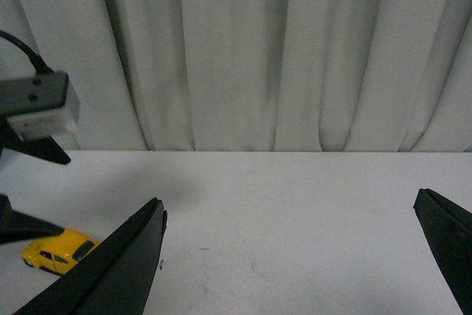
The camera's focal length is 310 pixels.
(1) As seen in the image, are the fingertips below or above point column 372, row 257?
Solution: above
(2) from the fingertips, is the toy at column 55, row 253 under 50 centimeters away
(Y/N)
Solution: Y
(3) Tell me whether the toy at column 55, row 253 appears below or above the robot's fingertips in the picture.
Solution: below
